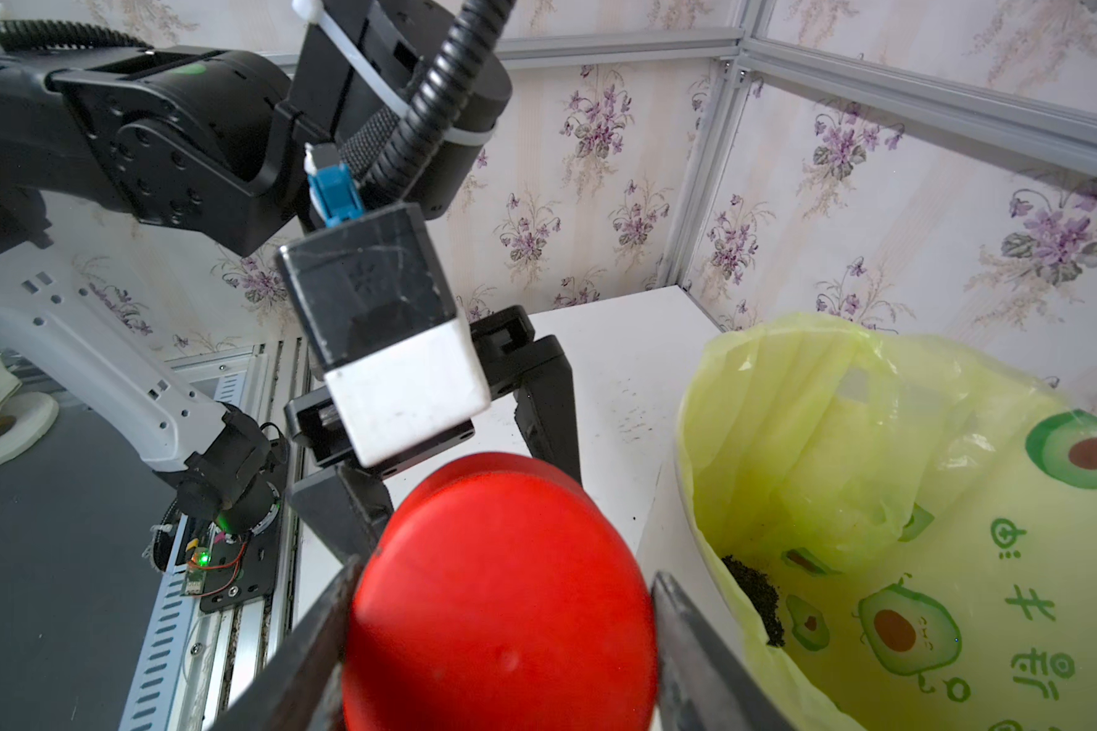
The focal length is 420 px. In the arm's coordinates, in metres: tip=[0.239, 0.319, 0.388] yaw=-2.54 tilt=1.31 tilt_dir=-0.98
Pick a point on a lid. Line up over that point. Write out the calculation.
Lid: at (500, 587)
Spot straight below the gripper: (511, 595)
Gap right in the image ≈ -0.003 m
Gap up in the image ≈ -0.005 m
Image right, in the arm's axes = (cos(yaw), sin(yaw)) = (cos(-2.54), sin(-2.54)) = (-0.824, -0.566)
Image up, in the arm's axes = (-sin(yaw), cos(yaw)) = (0.566, -0.824)
Move = gap right × image right + gap up × image up = -0.003 × (-0.824, -0.566) + (-0.005) × (0.566, -0.824) = (0.000, 0.006) m
Goal = tip + move = (0.239, 0.319) + (0.000, 0.006) = (0.239, 0.325) m
Length of the move = √(0.000² + 0.006²) = 0.006 m
Lined up to begin with (within 0.02 m)? 0.006 < 0.02, so yes
